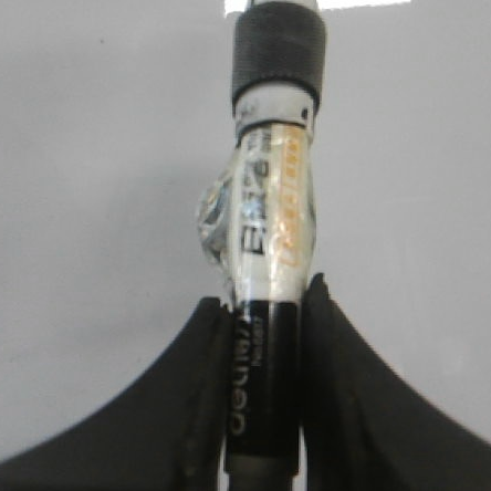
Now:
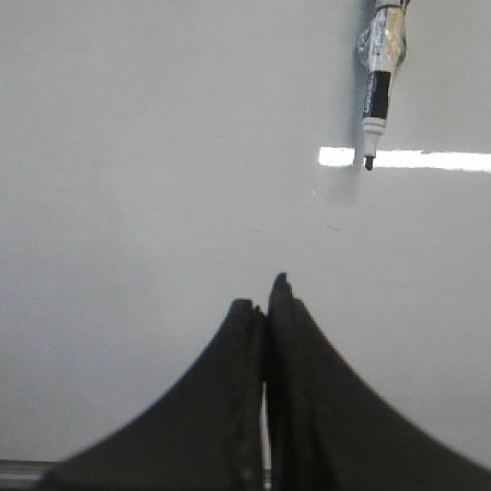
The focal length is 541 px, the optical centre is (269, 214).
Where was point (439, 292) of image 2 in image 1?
hidden
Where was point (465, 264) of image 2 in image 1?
hidden
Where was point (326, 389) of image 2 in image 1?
on the gripper
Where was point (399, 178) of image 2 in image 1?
hidden
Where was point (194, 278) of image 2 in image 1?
out of view
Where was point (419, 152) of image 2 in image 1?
hidden
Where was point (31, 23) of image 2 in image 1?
out of view
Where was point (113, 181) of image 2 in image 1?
out of view
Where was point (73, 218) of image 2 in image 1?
out of view
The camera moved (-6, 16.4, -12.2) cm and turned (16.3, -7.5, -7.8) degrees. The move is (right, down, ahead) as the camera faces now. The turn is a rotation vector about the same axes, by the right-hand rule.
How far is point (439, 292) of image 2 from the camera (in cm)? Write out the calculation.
Same point in image 1: hidden, so can't triangulate
Depth by eye ≈ 34.6 cm
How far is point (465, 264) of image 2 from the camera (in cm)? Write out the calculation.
Same point in image 1: hidden, so can't triangulate
Depth by eye ≈ 34.6 cm
